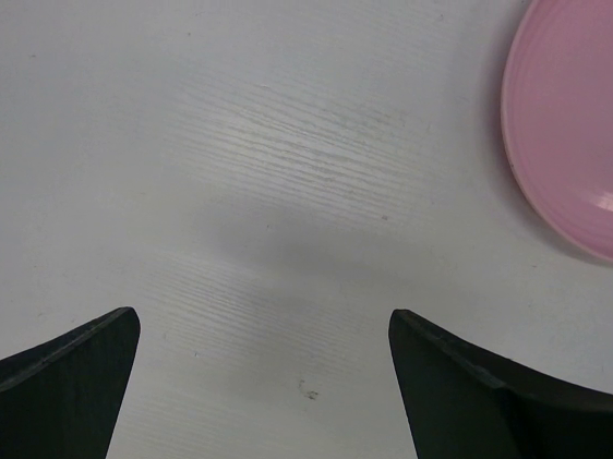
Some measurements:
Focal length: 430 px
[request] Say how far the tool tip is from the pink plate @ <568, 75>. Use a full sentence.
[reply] Right now, the pink plate @ <568, 75> is 245 mm from the gripper tips.
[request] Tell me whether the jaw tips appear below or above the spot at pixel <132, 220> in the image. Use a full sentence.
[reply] The jaw tips appear below the spot at pixel <132, 220> in the image.
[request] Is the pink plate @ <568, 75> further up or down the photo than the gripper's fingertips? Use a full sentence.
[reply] The pink plate @ <568, 75> is further up in the photo.
